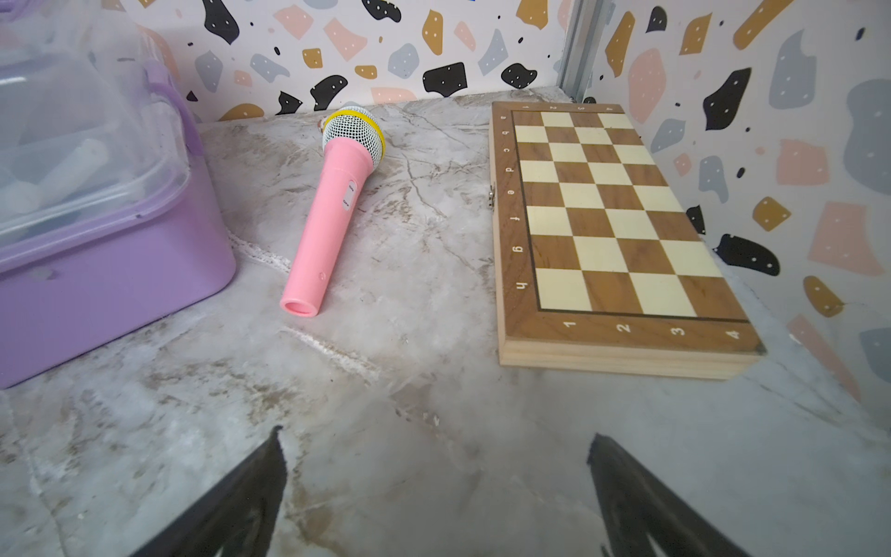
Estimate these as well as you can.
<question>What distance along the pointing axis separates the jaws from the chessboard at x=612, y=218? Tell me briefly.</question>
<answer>Roughly 13.4cm ahead of the tips.</answer>
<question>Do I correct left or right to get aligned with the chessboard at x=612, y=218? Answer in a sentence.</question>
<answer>The answer is right.</answer>
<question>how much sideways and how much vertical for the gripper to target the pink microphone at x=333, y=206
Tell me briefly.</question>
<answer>Just 7.6cm to the left and 3.2cm up.</answer>
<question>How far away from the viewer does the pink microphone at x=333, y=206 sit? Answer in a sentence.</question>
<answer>Its depth is about 21.8cm.</answer>
